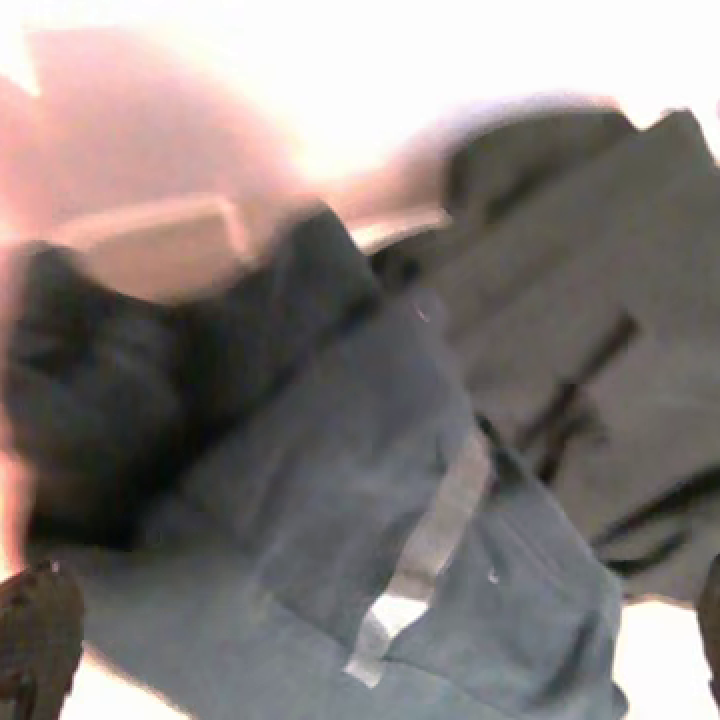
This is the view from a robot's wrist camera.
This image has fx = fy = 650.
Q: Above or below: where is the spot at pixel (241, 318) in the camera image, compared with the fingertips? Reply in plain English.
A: The spot at pixel (241, 318) appears above the fingertips in the camera image.
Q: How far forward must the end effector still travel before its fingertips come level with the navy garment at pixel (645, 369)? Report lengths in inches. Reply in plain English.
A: 5.9 inches more.
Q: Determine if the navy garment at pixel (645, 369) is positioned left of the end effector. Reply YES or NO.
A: NO
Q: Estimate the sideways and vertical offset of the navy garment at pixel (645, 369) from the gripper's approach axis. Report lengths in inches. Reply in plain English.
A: You'd move 4.0 inches to the right and 1.5 inches down.
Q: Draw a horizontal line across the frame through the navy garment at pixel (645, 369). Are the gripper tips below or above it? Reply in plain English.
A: The gripper tips appear below the navy garment at pixel (645, 369) in the frame.
